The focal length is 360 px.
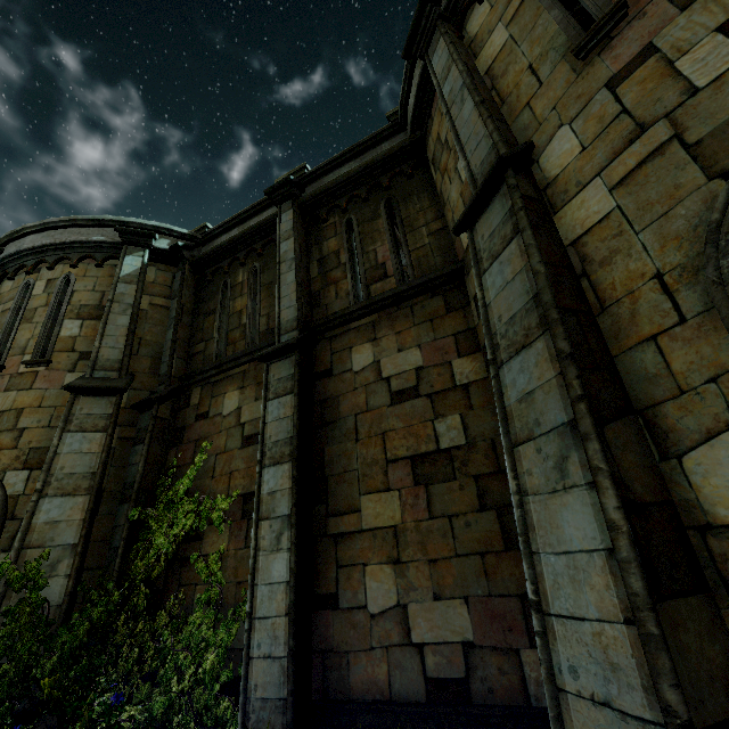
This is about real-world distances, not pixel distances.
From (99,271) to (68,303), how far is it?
43.5 inches

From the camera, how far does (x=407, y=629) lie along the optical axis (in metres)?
4.22

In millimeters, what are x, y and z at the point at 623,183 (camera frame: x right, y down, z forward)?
(2324, -1619, 3270)

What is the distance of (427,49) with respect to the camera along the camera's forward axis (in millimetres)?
6430

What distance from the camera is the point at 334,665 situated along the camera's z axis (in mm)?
4402

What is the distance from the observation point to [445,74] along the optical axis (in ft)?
19.1

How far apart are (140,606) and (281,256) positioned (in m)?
6.87

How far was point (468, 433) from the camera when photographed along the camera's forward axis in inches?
194

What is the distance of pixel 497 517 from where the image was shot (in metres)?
4.31

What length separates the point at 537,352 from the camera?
308 centimetres

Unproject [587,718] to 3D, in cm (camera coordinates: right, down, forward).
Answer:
(134, 212, 219)

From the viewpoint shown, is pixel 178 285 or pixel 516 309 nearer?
pixel 516 309

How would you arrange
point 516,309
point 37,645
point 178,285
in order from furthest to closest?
point 178,285 > point 37,645 > point 516,309

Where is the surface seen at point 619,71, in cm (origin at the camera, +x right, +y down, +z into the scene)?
(247, -284, 353)

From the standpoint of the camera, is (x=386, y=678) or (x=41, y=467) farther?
(x=41, y=467)

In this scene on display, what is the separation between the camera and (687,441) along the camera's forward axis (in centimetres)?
251

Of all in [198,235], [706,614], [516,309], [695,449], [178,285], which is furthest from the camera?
[198,235]

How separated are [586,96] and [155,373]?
909cm

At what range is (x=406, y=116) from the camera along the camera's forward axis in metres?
8.00

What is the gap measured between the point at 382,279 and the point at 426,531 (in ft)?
14.7

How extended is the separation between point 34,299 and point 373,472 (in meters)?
9.32

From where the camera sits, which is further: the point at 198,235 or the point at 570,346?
the point at 198,235

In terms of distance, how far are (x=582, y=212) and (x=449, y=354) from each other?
2.57 meters
